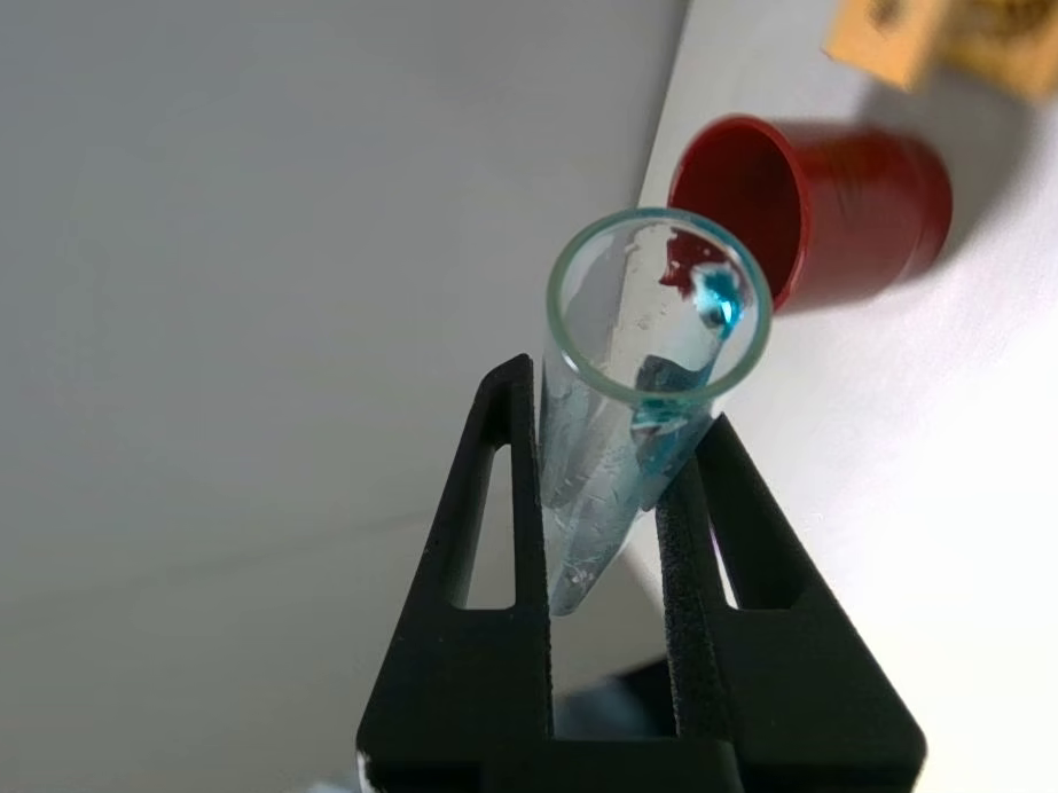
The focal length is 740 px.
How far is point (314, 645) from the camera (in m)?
0.671
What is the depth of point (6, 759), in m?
0.583
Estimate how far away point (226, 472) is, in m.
0.499
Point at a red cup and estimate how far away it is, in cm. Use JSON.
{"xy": [831, 212], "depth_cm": 26.3}
